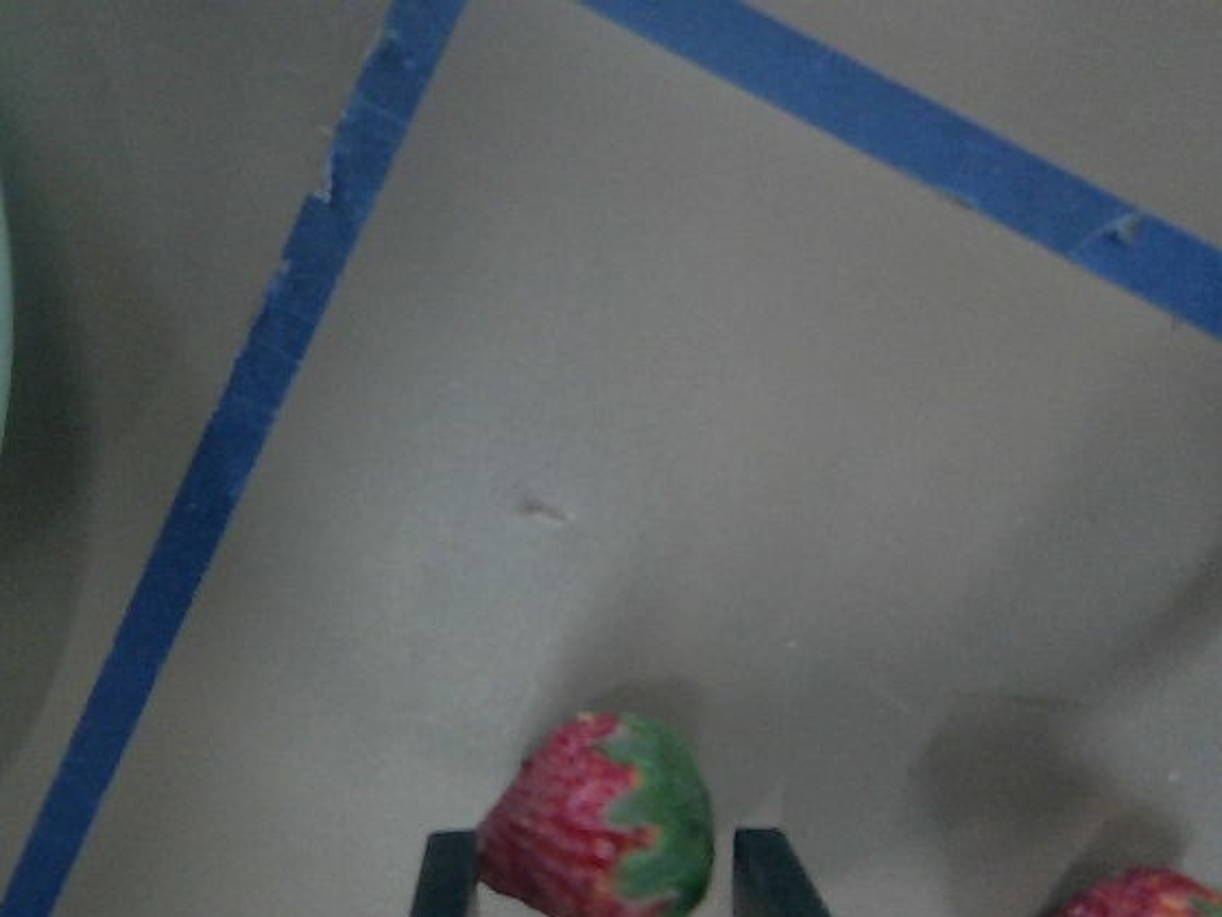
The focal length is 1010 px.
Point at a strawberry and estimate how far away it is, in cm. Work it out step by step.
Location: (598, 839)
Edge pixels: (519, 777), (708, 872)
Size in the image = √((708 − 519)² + (872 − 777)²) = 212 px
Actual size ≈ 3.0 cm
Depth = focal length × actual size / size in the image = 1010 × 3.0 / 212 = 14.3 cm
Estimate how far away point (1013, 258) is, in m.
0.14
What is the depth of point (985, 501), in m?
0.15
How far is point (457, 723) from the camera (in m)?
0.17
